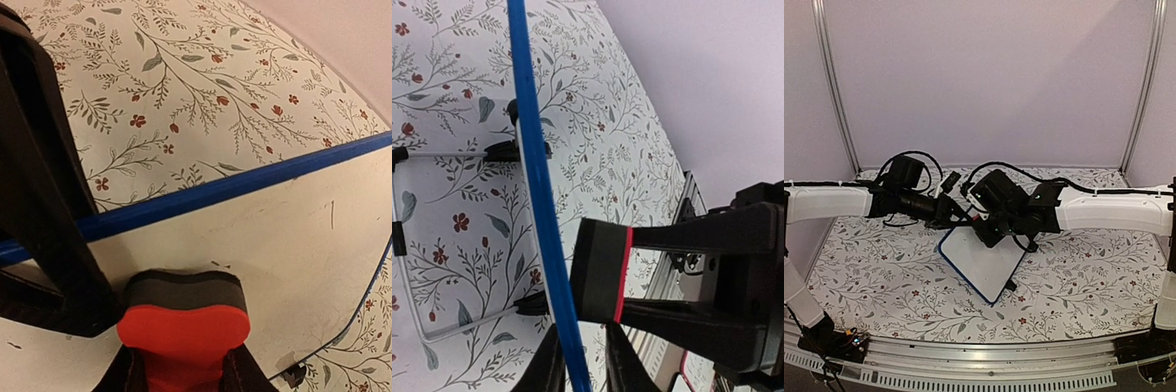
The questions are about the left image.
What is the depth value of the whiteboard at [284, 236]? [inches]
3.9 inches.

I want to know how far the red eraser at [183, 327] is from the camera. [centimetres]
Somewhere near 7.0 centimetres.

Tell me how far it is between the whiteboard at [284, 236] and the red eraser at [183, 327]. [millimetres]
My estimate is 52 millimetres.

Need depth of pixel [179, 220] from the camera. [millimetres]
79 millimetres from the camera.

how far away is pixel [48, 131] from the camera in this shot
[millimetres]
About 65 millimetres from the camera.

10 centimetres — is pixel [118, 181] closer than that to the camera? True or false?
false

